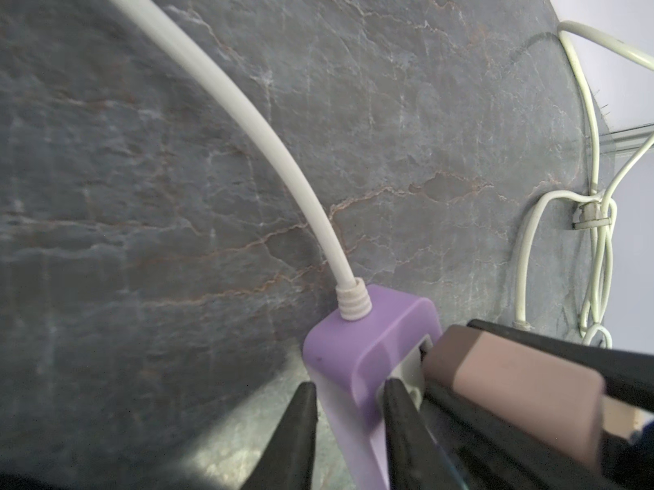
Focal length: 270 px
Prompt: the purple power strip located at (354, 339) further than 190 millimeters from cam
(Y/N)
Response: N

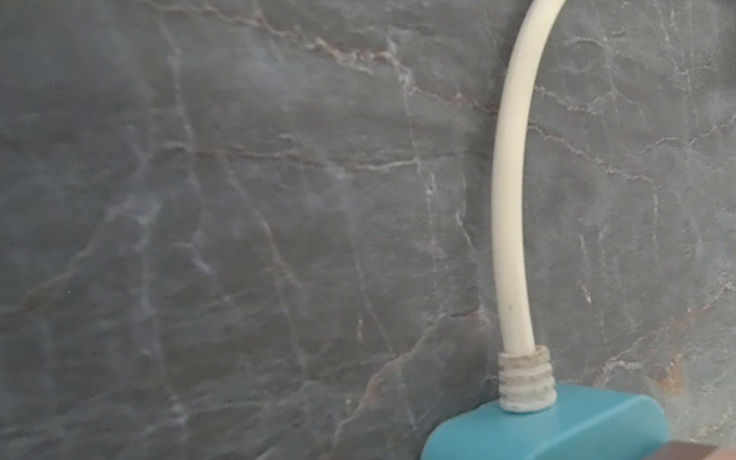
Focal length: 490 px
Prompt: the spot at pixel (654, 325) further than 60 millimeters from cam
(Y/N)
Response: Y

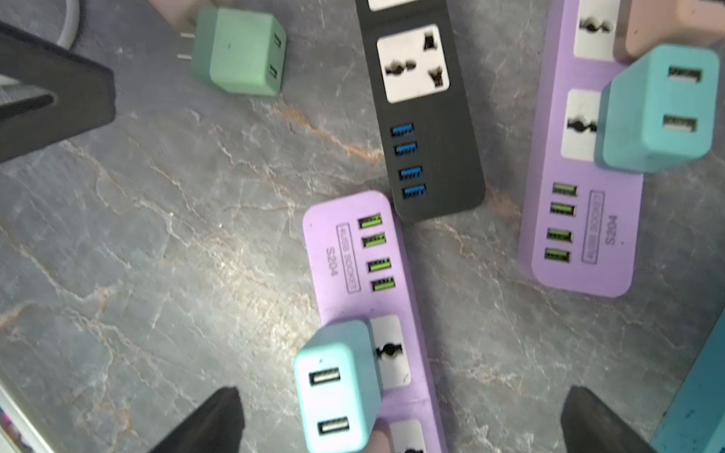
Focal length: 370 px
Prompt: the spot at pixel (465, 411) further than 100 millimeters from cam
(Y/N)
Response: Y

